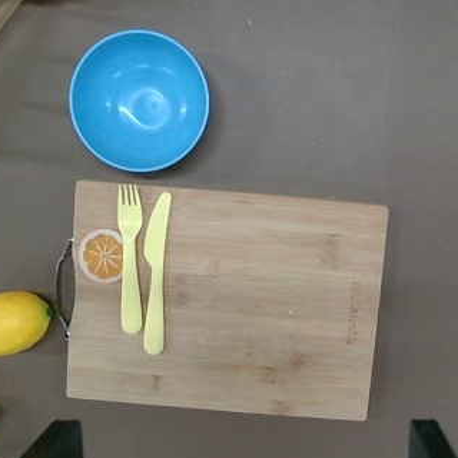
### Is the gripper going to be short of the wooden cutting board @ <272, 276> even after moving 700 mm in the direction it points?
nope

